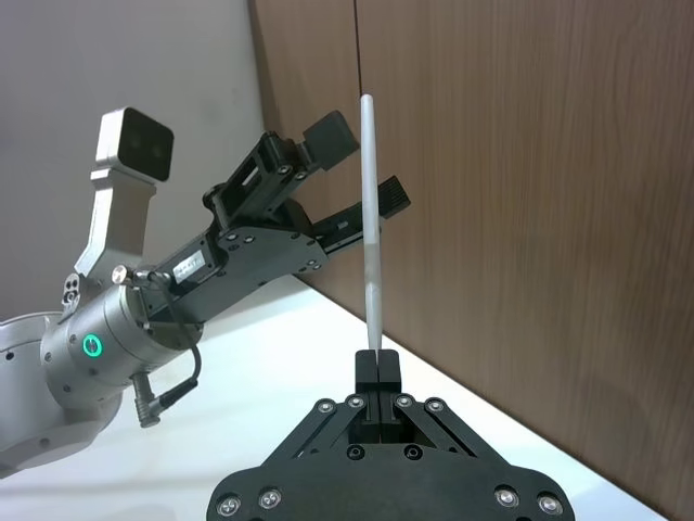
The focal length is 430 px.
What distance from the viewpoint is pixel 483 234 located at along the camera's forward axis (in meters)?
0.451

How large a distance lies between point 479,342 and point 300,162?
390mm

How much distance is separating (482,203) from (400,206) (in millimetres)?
230

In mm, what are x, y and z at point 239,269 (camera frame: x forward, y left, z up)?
(219, 56, -5)

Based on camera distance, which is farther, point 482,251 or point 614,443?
point 482,251

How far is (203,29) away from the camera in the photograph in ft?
2.533

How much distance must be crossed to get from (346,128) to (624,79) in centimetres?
24.6

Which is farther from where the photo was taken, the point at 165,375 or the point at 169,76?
the point at 169,76

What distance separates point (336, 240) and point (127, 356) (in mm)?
132

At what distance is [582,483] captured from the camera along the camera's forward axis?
15.37 inches

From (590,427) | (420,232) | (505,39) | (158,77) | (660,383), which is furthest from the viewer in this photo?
(158,77)

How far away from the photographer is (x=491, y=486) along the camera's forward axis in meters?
0.090

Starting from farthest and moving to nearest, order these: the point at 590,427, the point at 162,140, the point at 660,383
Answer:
the point at 590,427 > the point at 660,383 > the point at 162,140

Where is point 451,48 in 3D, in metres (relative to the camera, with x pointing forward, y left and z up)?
(0.421, -0.102, 0.212)

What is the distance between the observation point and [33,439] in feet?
0.805

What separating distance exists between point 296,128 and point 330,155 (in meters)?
0.621

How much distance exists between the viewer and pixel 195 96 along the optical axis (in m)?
0.799

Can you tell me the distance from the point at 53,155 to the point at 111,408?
2.051ft

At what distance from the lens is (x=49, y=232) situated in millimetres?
751

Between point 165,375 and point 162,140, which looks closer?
point 162,140

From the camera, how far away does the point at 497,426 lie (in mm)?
469

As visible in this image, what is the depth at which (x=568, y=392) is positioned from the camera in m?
0.408

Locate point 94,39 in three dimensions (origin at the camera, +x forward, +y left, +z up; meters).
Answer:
(0.701, 0.422, 0.368)
